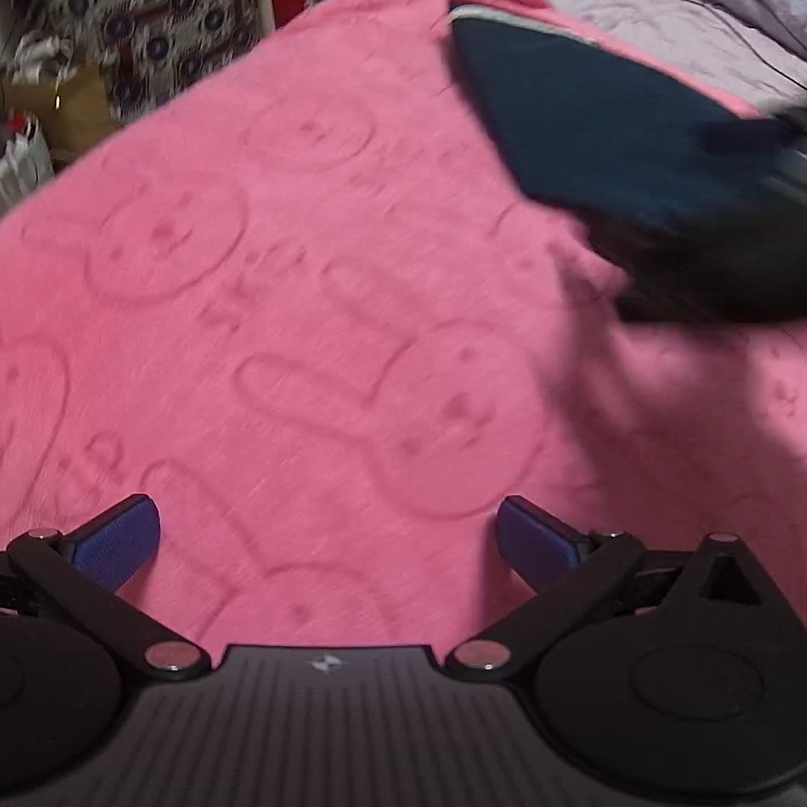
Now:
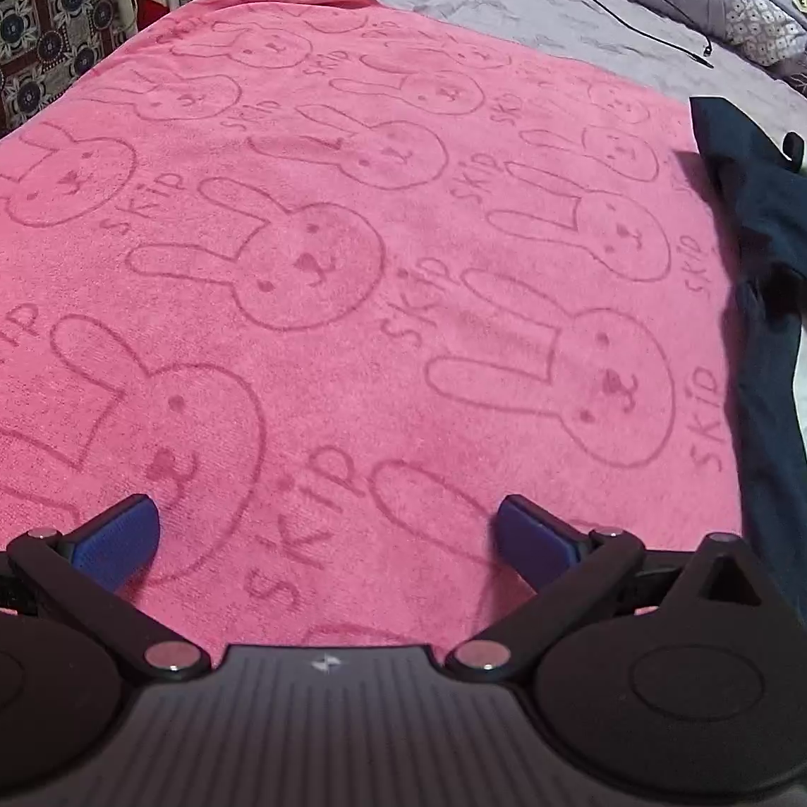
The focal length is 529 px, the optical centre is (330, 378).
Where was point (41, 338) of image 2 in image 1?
[319, 277]
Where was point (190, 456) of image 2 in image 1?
[484, 406]
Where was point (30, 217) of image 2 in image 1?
[277, 158]
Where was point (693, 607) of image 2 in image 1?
on the gripper
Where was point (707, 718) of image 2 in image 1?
on the gripper
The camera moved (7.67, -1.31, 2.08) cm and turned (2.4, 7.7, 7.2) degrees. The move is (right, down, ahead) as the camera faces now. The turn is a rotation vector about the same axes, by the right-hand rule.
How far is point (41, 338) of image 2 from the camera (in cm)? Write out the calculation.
In image 1: (319, 277)
Lens distortion: too large to triangulate
Estimated depth ≈ 18.5 cm
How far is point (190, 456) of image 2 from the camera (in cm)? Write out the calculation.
In image 1: (484, 406)
Lens distortion: small
Without the rotation = (484, 406) rotated by (-2.4, -7.7, -7.2) degrees = (413, 412)
Shift in x = 413 - 190 = 223 px
Pixels from centre = 413 - 330 = 83 px
Depth = (focal length · move right - pixels from centre · move ahead) / shift = (529 · 7.67 - 83 · 2.08) / 223 = (4057.43 - 172.64) / 223 = 3884.79 / 223 = 17.4 cm
